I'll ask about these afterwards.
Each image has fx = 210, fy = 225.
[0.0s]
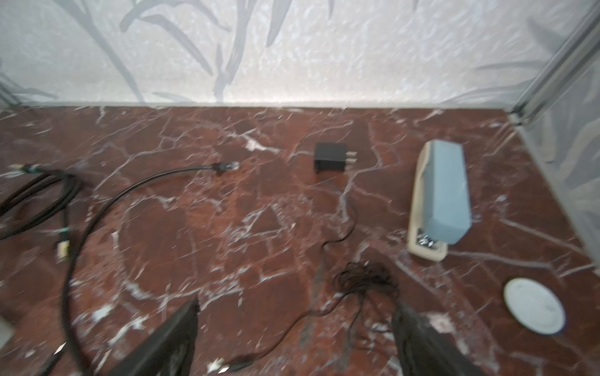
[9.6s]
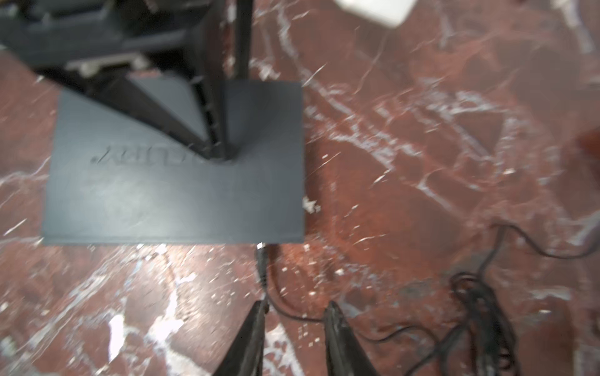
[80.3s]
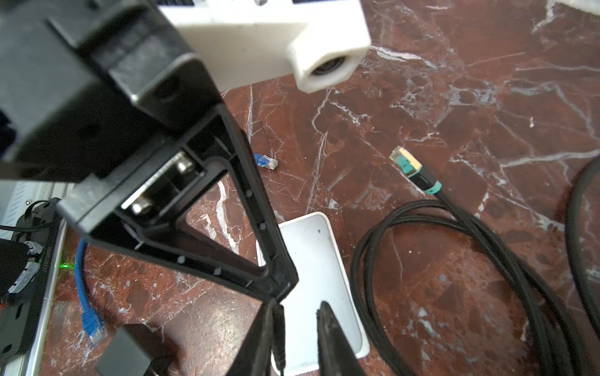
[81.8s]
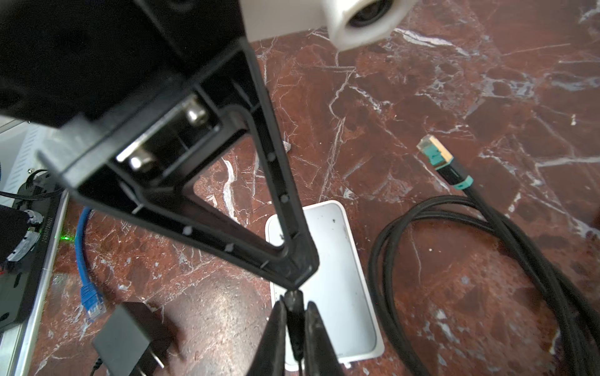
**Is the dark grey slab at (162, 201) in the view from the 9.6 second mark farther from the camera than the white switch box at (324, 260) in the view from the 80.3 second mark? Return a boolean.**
False

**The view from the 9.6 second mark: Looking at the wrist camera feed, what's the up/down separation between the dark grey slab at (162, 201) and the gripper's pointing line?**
Up by 2.3cm.

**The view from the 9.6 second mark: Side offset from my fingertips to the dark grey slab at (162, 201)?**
Left by 7.8cm.

